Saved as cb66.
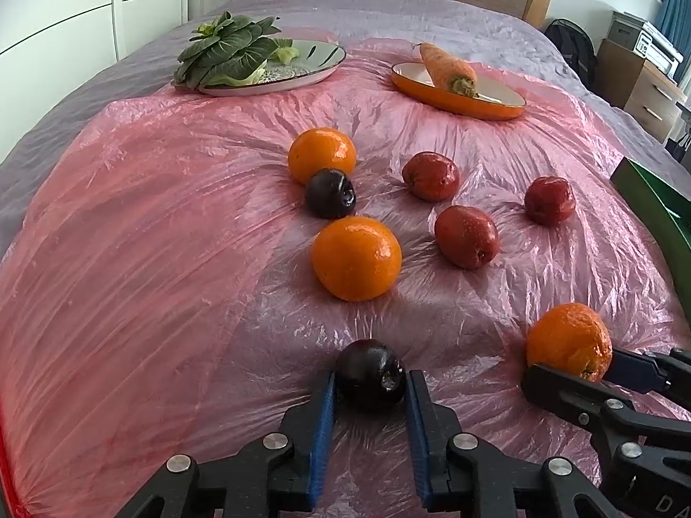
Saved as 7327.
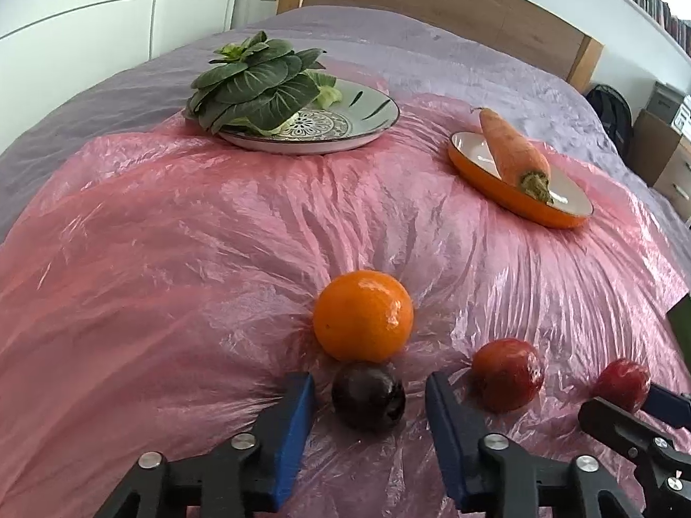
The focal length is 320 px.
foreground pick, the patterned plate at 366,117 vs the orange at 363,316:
the orange
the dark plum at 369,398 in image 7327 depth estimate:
10.3 cm
